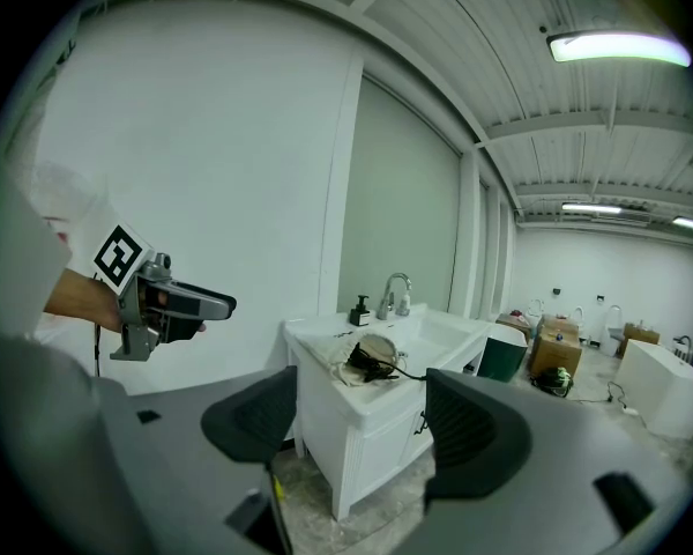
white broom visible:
No
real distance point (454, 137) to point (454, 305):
1958 millimeters
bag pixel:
(351, 369)
